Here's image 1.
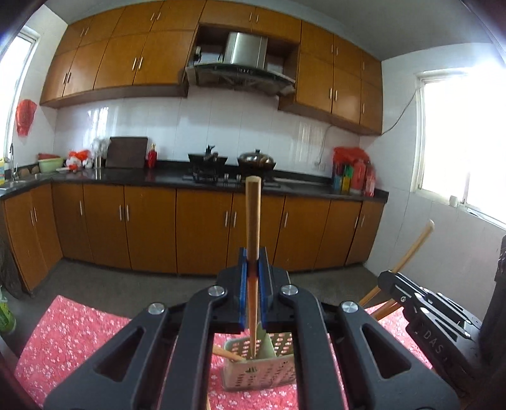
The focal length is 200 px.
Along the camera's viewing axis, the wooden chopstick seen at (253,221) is 0.09 m out.
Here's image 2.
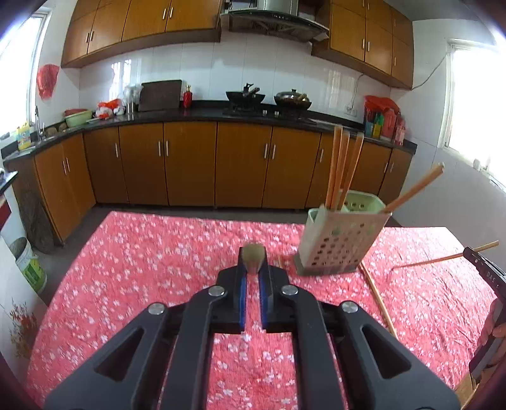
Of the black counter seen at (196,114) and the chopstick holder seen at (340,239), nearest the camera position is the chopstick holder.
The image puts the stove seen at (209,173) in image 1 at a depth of 1.43 m.
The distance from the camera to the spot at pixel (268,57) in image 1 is 1.55 m.
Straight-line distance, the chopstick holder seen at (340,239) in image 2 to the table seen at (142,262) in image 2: 0.33 m.
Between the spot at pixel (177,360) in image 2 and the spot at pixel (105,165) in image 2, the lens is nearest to the spot at pixel (177,360) in image 2.
